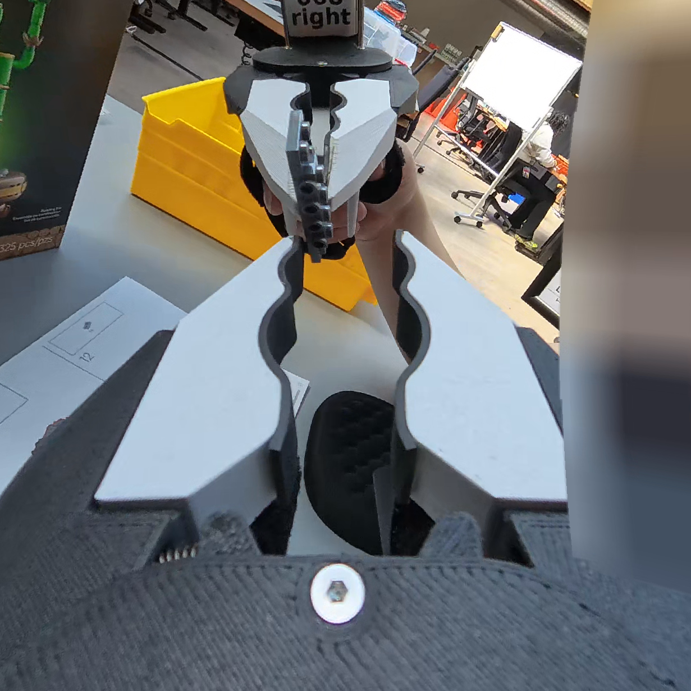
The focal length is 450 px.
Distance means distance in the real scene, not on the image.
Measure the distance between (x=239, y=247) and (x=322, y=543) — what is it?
0.300 meters

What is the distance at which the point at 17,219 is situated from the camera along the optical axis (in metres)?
0.304

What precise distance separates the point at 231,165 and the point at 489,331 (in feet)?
1.276

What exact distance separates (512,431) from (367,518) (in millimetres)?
261

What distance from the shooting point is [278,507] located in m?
0.306

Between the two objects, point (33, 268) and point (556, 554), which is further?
point (33, 268)

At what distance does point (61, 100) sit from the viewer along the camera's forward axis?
25.8 centimetres

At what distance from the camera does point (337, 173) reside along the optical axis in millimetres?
140

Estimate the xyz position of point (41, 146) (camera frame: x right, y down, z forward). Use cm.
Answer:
(-19.2, -12.9, 27.3)

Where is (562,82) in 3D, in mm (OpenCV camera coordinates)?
(1690, -2054, 3178)

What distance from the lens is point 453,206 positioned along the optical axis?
166.18 inches

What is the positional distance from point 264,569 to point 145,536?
0.060 ft

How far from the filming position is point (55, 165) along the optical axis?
29.2 centimetres

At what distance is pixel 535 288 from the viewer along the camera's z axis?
898 mm

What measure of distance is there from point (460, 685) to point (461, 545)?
15mm

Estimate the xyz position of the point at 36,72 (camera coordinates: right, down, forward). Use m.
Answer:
(-0.171, -0.154, 0.234)

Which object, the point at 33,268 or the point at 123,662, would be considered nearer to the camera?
the point at 123,662

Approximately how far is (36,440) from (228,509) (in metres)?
0.243

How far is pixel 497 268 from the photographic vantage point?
349.9 centimetres

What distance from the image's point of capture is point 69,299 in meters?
0.331
